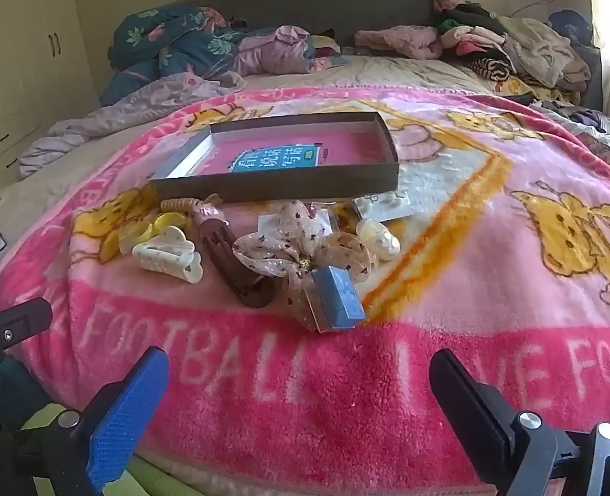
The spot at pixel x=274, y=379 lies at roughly 0.208 m from the camera.
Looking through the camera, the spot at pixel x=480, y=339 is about 0.205 m away.
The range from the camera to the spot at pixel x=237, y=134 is 0.541 m.
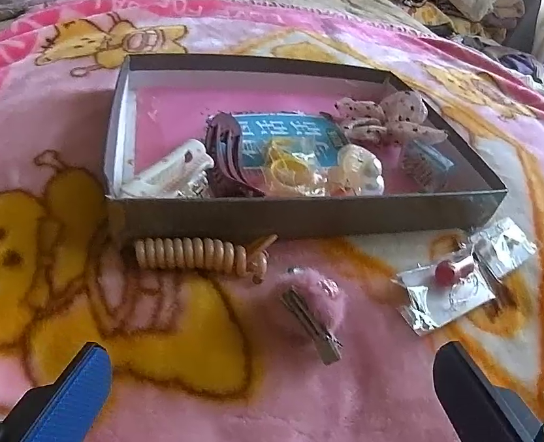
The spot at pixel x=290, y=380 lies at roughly 0.192 m from the camera.
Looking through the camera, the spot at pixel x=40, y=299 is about 0.188 m away.
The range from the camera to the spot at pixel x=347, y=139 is 0.364 m.
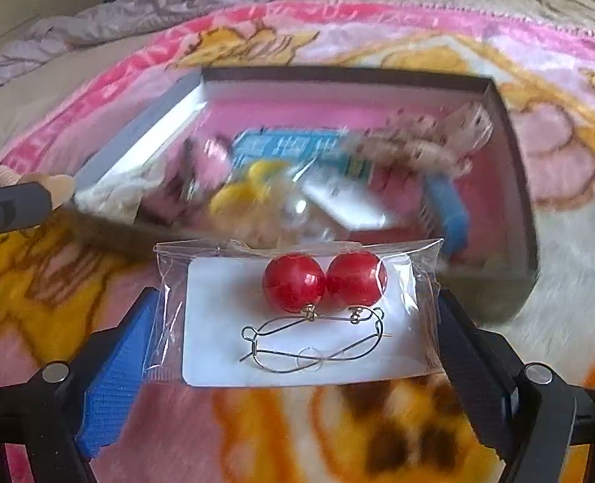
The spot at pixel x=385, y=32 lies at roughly 0.490 m from the camera.
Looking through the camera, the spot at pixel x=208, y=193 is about 0.248 m away.
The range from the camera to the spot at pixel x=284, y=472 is 0.147 m.
